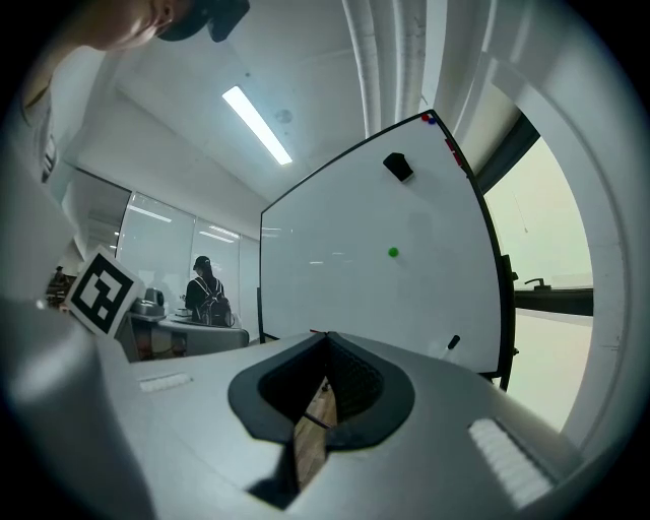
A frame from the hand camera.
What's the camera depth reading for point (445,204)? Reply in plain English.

I'd estimate 0.372 m.

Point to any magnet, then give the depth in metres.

(393,252), 0.470 m

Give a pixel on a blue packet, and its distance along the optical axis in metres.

I can't tell, because I don't see any blue packet.

